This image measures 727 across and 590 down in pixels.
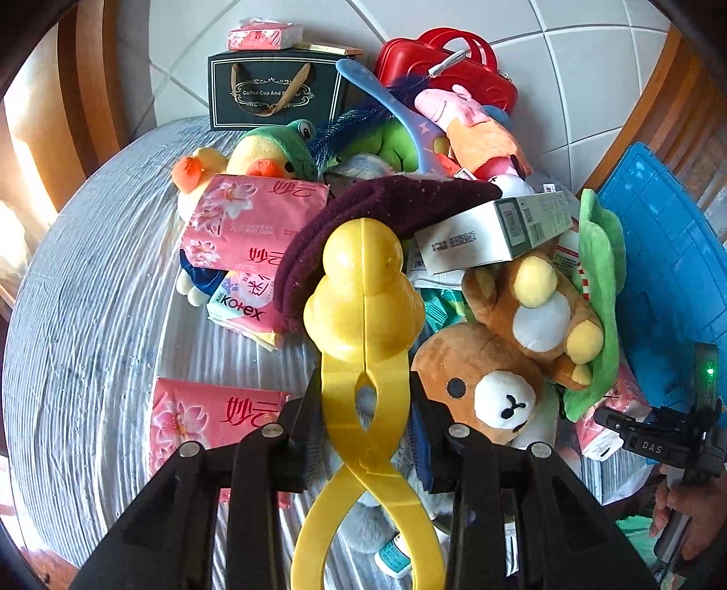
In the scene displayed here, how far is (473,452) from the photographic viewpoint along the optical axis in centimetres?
6.7

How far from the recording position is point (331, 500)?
0.262 feet

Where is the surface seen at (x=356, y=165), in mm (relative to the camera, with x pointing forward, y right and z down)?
(300, -9, -168)

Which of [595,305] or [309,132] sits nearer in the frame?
[595,305]

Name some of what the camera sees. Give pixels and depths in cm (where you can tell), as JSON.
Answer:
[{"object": "blue container", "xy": [664, 272]}, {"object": "black gift bag", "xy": [273, 91], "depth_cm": 38.6}, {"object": "purple knit hat", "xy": [373, 213]}, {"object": "white-green box", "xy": [500, 232], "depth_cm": 13.5}, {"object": "frog plush", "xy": [282, 145], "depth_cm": 25.4}, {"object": "brown bear plush", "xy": [491, 390], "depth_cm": 15.9}]

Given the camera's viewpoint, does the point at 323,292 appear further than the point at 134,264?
No

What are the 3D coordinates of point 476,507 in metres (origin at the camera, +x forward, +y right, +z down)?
(0.048, 0.026, 0.046)

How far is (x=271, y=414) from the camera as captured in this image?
0.175 m

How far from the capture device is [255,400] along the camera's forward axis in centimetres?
17.8

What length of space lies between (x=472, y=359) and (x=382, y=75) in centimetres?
52.0

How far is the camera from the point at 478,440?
0.235ft

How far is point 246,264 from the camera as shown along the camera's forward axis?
21.4cm

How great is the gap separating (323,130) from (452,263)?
29.9 centimetres

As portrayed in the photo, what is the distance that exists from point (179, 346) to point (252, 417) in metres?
0.125

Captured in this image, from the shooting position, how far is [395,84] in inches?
12.26

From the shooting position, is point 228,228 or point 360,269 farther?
point 228,228

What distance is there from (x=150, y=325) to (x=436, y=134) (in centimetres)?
43.7

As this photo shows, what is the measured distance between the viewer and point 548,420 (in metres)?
0.196
